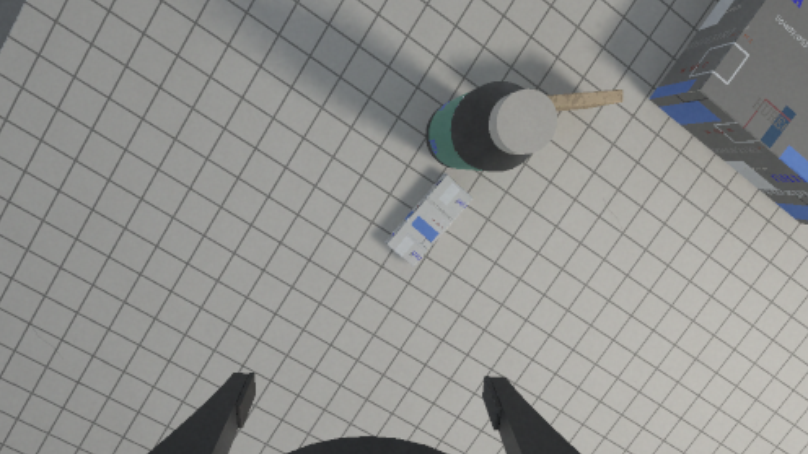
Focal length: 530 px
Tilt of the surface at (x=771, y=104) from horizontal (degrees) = 0
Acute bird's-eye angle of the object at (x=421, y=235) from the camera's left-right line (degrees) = 49
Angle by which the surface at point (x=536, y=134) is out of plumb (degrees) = 90
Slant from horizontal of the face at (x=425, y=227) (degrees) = 0
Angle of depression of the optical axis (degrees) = 79
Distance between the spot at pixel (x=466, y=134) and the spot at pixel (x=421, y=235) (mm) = 117
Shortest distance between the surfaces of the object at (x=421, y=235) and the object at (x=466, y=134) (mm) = 5
